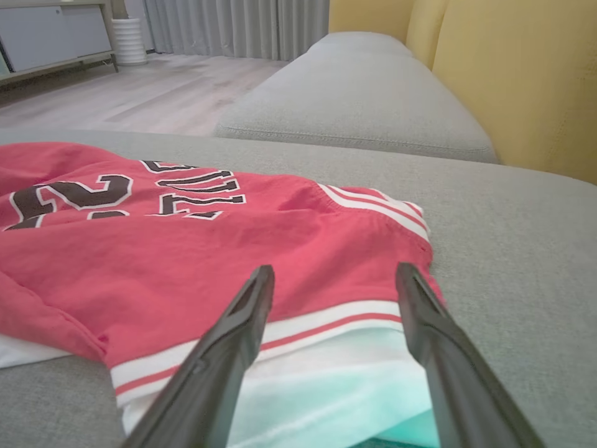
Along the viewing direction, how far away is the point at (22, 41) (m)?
1.947m
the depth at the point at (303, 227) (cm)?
20.2cm
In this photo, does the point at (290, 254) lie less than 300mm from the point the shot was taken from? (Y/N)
Y
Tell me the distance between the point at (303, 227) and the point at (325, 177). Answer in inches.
4.5in
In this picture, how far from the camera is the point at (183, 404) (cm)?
6.1cm
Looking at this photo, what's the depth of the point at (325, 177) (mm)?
304mm
